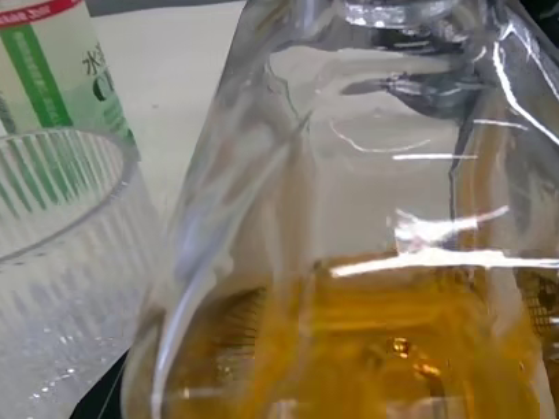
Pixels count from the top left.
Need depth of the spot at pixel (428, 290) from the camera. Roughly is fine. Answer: 8 centimetres
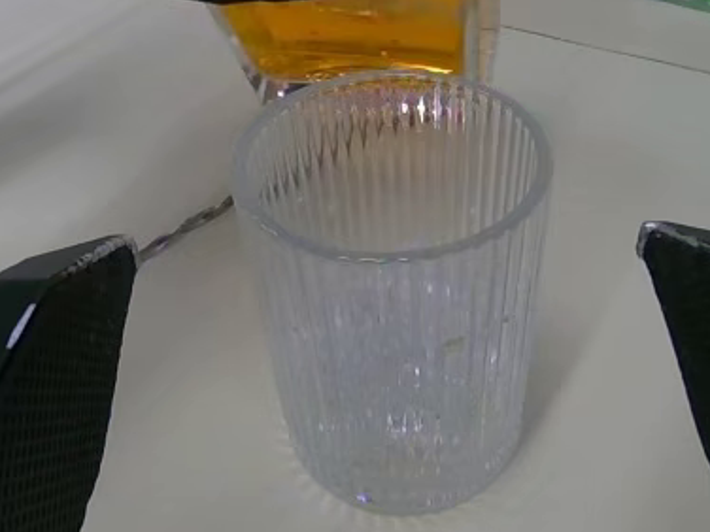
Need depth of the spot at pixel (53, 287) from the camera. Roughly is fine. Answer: 7 centimetres
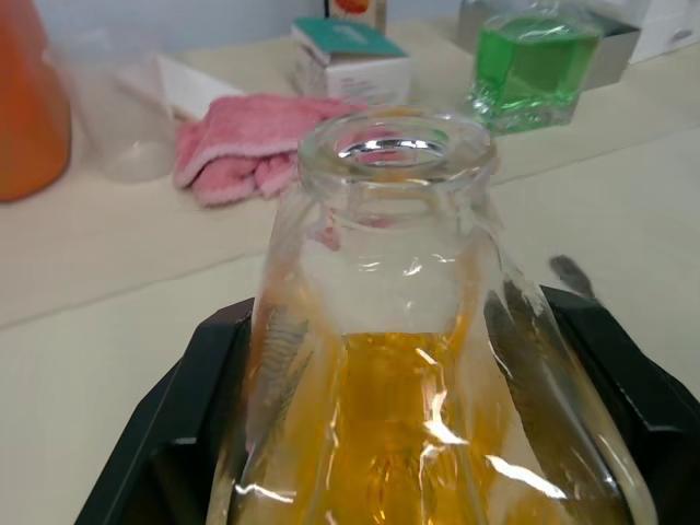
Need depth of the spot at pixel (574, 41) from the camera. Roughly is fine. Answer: 35 centimetres
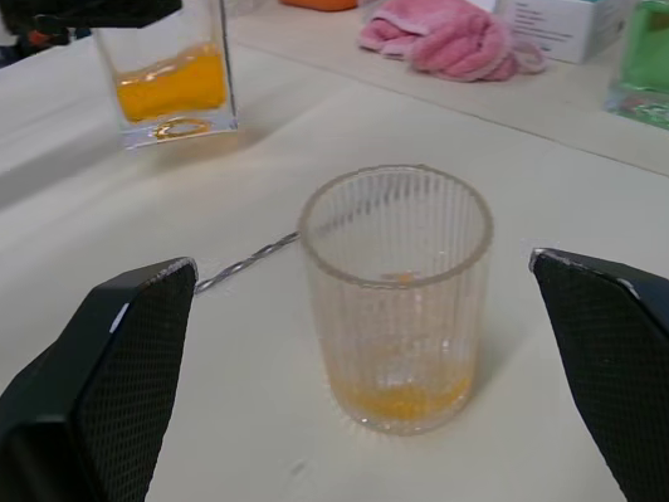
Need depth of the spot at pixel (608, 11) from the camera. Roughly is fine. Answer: 44 centimetres
